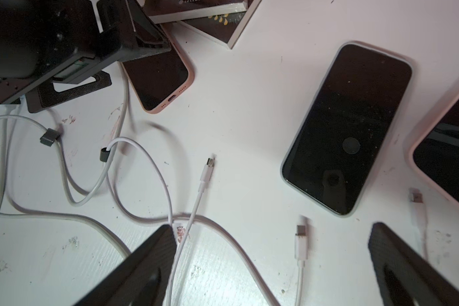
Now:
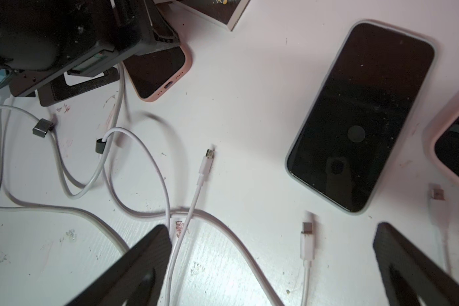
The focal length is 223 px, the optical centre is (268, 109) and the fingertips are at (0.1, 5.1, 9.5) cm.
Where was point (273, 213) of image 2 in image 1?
[270, 217]
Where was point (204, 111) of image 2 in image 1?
[205, 123]
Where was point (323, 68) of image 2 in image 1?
[315, 83]
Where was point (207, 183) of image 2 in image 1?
[207, 190]
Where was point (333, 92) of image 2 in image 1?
[324, 104]
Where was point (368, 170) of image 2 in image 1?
[355, 176]
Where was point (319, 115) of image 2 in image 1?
[312, 126]
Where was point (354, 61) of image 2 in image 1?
[342, 77]
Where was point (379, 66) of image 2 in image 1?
[364, 82]
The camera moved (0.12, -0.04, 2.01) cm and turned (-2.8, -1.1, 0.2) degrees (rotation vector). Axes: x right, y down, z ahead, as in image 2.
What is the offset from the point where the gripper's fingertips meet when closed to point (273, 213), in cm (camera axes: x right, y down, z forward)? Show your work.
Same point in image 1: (270, 217)
Lens distortion: small
Without the rotation = (270, 217) rotated by (2.8, 1.1, -0.2) degrees = (275, 204)
Shift in y = 204 - 213 = -9 px, too small to triangulate
Estimated depth ≈ 19.9 cm
Right of the camera ≈ 0.5 cm
Down from the camera ≈ 8.6 cm
Offset = (right, down, depth) - fingertips = (0.5, 8.6, 19.9) - (0.1, 5.1, 9.5) = (0.4, 3.5, 10.4) cm
Between the fingers? no
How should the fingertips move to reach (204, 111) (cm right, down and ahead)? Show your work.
Same point in image 1: (205, 123)
Lens distortion: small
Without the rotation = (205, 123) rotated by (2.8, 1.1, -0.2) degrees = (210, 112)
Shift in x = 210 - 204 = 6 px, too small to triangulate
Estimated depth ≈ 24.1 cm
Right of the camera = (x - centre x) × depth / focal length = (204 - 268) × 24.1 / 223 = -6.9 cm
Down from the camera = (y - centre y) × depth / focal length = (111 - 109) × 24.1 / 223 = 0.2 cm
Offset = (right, down, depth) - fingertips = (-6.9, 0.2, 24.1) - (0.1, 5.1, 9.5) = (-7.0, -4.9, 14.6) cm
Between the fingers? no
